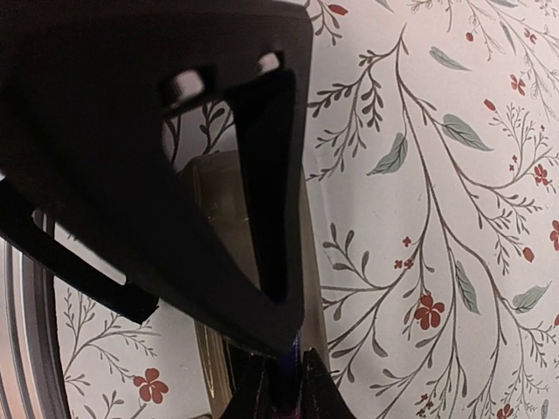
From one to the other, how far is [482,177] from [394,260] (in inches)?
2.51

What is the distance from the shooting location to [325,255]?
0.121 meters

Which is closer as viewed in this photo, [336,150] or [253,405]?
[253,405]

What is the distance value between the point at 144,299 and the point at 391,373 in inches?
4.30

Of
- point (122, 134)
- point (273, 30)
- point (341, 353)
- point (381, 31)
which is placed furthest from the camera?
point (381, 31)

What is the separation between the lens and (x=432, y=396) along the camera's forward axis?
4.25 inches

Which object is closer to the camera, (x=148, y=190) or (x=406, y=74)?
(x=148, y=190)

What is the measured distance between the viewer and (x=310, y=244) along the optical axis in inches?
4.62

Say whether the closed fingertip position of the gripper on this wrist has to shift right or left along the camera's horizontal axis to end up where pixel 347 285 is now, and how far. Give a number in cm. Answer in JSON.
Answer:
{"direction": "right", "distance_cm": 2.6}

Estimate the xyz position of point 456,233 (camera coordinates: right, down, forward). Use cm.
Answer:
(8.0, 1.2, 12.0)

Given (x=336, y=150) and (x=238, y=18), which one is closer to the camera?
(x=238, y=18)

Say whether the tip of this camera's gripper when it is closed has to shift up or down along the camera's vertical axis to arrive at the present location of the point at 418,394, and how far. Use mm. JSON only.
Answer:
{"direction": "down", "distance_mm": 34}

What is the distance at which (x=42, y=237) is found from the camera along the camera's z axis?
3.04 inches

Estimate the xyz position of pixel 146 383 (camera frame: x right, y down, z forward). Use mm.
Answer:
(-63, 83, 113)

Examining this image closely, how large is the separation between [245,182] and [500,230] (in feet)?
0.419

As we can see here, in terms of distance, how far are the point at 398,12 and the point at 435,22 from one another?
24 millimetres

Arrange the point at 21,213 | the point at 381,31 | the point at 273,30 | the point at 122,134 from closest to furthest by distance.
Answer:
the point at 122,134, the point at 273,30, the point at 21,213, the point at 381,31

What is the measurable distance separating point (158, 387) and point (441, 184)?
16.1cm

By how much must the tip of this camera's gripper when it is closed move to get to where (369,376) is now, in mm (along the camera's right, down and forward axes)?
(37, 21, 18)

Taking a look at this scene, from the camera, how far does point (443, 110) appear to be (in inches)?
5.11

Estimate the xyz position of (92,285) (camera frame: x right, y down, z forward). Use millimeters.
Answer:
(-67, 28, 89)

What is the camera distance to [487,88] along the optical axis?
5.18 inches

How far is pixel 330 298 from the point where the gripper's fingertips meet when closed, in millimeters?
34

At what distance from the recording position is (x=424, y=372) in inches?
4.35

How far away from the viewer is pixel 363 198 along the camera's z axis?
0.407 ft

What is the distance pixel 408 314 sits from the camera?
4.54 inches

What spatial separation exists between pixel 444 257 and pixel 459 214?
0.072 ft
